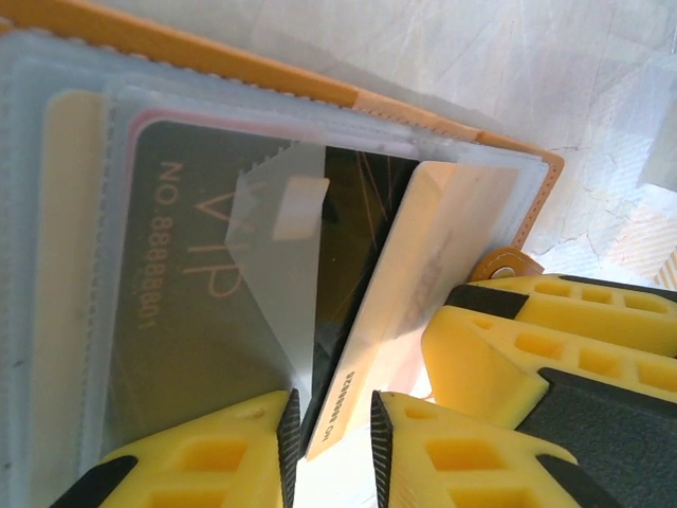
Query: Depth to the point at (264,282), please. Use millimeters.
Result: Around 71 mm
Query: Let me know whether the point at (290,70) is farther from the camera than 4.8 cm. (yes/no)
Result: Yes
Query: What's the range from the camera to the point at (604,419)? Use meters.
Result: Around 0.077 m
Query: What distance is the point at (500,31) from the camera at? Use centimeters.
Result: Around 9.2 cm
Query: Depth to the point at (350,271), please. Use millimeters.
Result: Around 85 mm
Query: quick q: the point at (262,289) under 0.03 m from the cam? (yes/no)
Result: No
